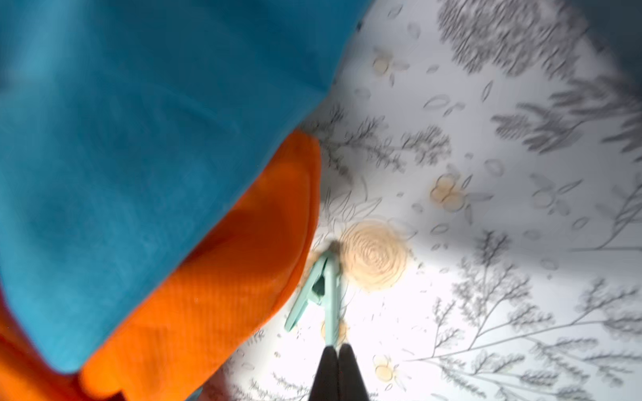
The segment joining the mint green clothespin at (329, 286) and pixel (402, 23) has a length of 12.9 centimeters.
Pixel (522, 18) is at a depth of 10.6 centimeters.
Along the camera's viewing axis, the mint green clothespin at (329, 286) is 15.1 centimeters out.
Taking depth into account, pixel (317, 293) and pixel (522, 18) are 15.5 centimeters apart.
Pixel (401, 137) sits 13.2 centimeters from the camera.
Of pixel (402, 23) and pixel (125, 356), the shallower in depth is pixel (125, 356).
